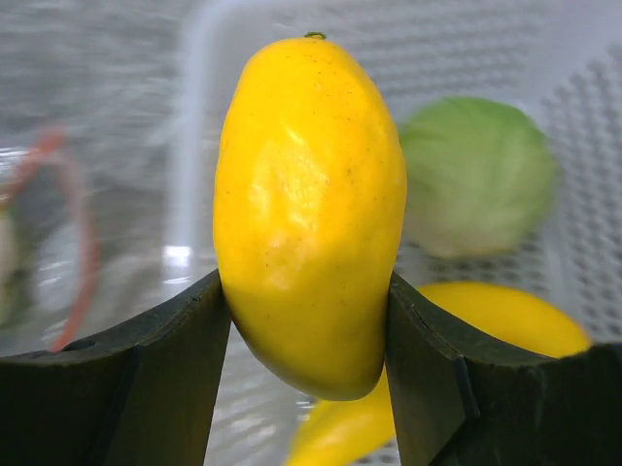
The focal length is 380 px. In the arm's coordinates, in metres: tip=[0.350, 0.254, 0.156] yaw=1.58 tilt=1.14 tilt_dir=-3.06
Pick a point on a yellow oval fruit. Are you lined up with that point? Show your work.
Yellow oval fruit: pixel (310, 214)
Going straight down, the gripper lands at: (304, 278)
Offset right in the image ≈ 0.012 m
Offset up in the image ≈ 0.010 m
Image right, in the arm's axes = (cos(yaw), sin(yaw)) = (cos(1.58), sin(1.58)) = (-0.009, 1.000)
Image up, in the arm's axes = (-sin(yaw), cos(yaw)) = (-1.000, -0.009)
Move = offset right × image right + offset up × image up = 0.012 × (-0.009, 1.000) + 0.010 × (-1.000, -0.009) = (-0.010, 0.012) m
New position = tip + move = (0.350, 0.254) + (-0.010, 0.012) = (0.340, 0.266) m
Length of the move = √((-0.010)² + 0.012²) = 0.016 m
Lined up (within 0.02 m)? 0.016 < 0.02, so yes
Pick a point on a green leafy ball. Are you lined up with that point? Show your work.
Green leafy ball: pixel (476, 175)
Going straight down, the gripper lands at: (304, 278)
Offset right in the image ≈ 0.083 m
Offset up in the image ≈ 0.063 m
Image right, in the arm's axes = (cos(yaw), sin(yaw)) = (cos(1.58), sin(1.58)) = (-0.009, 1.000)
Image up, in the arm's axes = (-sin(yaw), cos(yaw)) = (-1.000, -0.009)
Move = offset right × image right + offset up × image up = 0.083 × (-0.009, 1.000) + 0.063 × (-1.000, -0.009) = (-0.064, 0.082) m
New position = tip + move = (0.350, 0.254) + (-0.064, 0.082) = (0.286, 0.336) m
Length of the move = √((-0.064)² + 0.082²) = 0.104 m
Lined up (within 0.02 m)? 0.104 ≥ 0.02, so no
